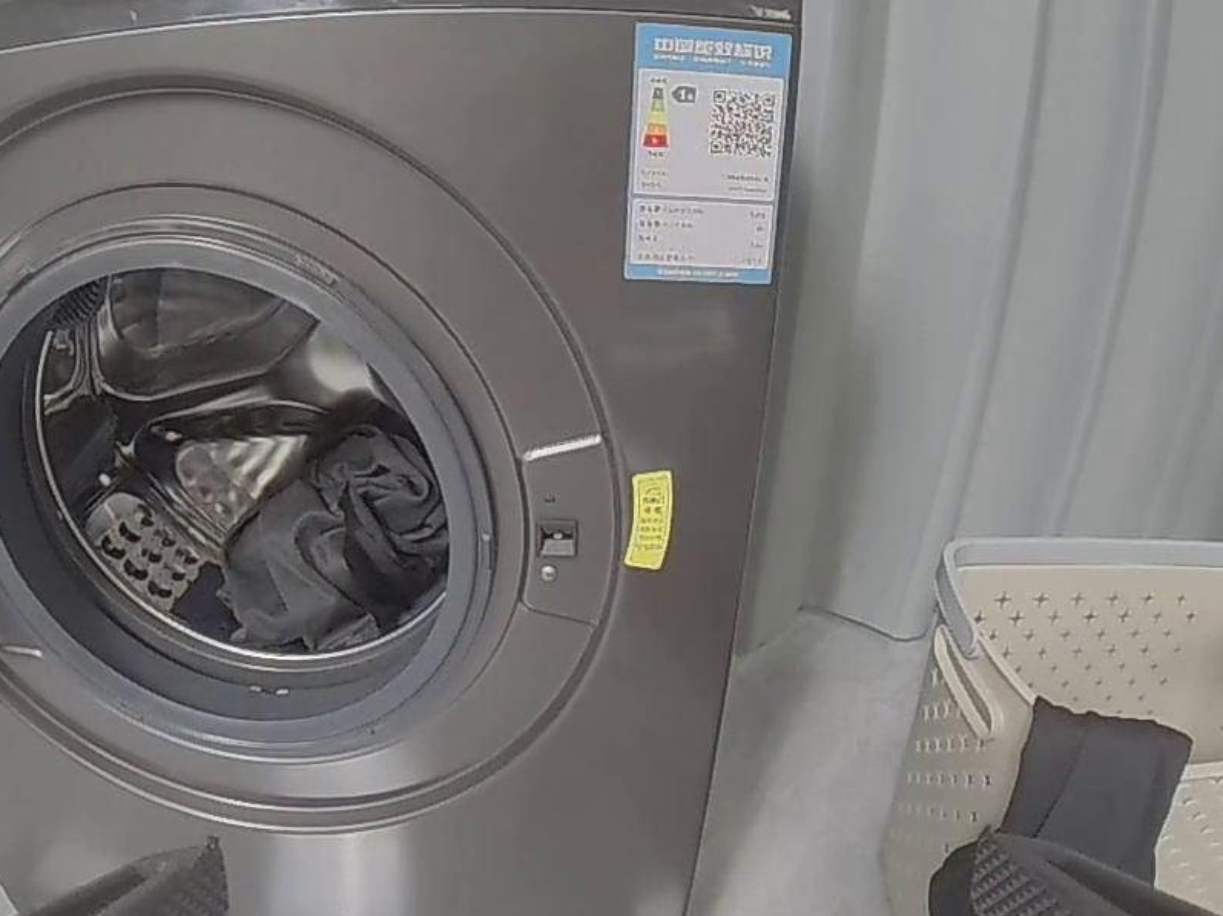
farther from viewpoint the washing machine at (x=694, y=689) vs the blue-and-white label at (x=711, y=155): The washing machine.
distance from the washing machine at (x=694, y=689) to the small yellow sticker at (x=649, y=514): 12.0 cm.
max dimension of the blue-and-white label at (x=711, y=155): 11.0 cm.
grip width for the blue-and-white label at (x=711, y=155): 6.5 cm.
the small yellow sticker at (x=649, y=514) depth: 39.8 cm.
